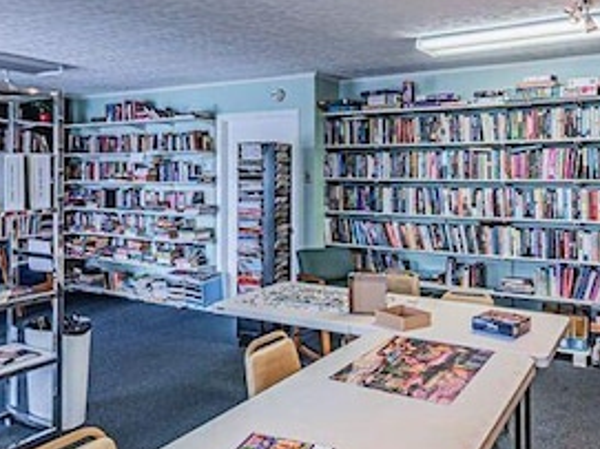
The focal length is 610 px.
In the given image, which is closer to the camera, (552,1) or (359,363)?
(359,363)

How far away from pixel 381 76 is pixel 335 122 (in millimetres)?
656

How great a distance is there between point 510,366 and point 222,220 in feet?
15.3

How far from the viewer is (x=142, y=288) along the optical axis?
720 cm

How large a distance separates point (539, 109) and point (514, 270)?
1.42m

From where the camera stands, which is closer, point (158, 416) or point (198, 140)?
point (158, 416)

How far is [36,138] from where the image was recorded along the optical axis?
651 centimetres

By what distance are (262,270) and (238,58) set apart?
6.73 feet

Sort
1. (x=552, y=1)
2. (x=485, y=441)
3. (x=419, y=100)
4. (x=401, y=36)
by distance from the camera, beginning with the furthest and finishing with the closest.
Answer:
(x=419, y=100), (x=401, y=36), (x=552, y=1), (x=485, y=441)

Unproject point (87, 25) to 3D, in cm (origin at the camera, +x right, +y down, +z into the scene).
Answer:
(-140, -133, 402)

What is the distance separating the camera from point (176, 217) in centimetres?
691

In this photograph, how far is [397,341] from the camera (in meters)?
2.73

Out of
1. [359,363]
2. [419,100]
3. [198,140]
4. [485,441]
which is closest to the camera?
[485,441]

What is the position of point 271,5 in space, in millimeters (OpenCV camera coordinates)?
(-161, -1293, 3485)

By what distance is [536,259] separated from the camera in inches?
195

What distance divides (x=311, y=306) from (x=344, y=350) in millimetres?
819

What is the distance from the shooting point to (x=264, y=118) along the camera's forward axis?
20.5ft

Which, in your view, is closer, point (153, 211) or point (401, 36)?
point (401, 36)

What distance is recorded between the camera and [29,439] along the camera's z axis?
144 inches

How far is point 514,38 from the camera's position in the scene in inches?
155

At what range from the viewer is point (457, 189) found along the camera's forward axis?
5367 mm

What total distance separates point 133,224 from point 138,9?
4.00m

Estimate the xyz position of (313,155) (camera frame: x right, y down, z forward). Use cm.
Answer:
(15, -69, 592)
